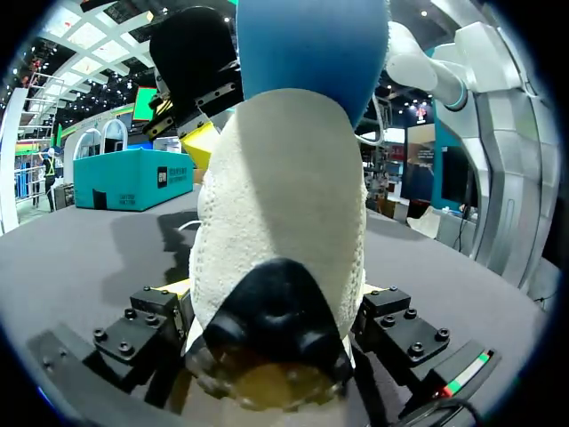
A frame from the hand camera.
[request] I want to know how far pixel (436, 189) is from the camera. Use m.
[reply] Somewhere near 1.592 metres.
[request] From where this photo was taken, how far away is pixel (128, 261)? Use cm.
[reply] Roughly 15.2 centimetres.
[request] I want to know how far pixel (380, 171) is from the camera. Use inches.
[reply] Somewhere near 99.9 inches.
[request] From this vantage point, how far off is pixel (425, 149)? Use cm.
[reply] The depth is 306.8 centimetres.
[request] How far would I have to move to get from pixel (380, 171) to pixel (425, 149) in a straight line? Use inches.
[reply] 77.1 inches or so.
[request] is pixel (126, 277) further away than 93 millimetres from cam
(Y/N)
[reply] Y
